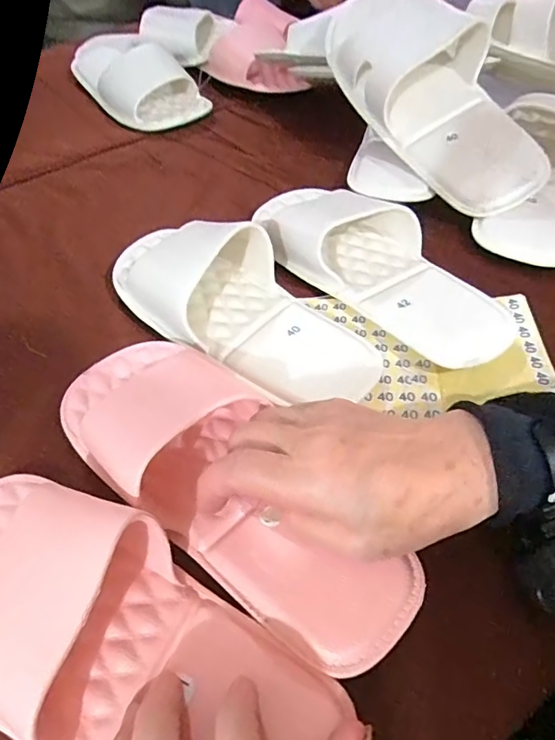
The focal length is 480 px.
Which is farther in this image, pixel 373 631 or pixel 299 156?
pixel 299 156

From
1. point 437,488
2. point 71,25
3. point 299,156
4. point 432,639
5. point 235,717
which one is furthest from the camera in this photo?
point 71,25

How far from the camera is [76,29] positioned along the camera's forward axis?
198.2cm

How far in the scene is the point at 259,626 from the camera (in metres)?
0.228

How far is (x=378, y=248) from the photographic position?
406mm

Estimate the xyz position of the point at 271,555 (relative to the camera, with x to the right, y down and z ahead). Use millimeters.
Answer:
(-3, 93, 243)

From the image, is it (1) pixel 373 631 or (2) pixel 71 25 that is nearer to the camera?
(1) pixel 373 631

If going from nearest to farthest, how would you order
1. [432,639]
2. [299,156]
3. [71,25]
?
[432,639] → [299,156] → [71,25]

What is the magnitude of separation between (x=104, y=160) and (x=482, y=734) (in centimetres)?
58.5

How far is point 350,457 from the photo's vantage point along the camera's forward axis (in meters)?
0.212

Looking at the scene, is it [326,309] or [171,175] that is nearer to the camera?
[326,309]

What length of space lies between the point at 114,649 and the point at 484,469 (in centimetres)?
18.9

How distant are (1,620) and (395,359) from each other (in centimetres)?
26.6

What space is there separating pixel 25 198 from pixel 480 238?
0.439 meters

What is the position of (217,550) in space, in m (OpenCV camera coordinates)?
(-0.031, 0.093, 0.249)

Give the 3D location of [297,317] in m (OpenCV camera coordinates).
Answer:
(0.014, -0.038, 0.351)

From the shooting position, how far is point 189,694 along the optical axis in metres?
0.210

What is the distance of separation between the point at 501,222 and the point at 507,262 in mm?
40

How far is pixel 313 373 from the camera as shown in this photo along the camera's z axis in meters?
0.317

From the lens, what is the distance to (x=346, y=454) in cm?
21.2

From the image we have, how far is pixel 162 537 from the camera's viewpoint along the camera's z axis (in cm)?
23.5

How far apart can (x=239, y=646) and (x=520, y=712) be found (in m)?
0.133

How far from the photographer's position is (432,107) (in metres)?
0.455
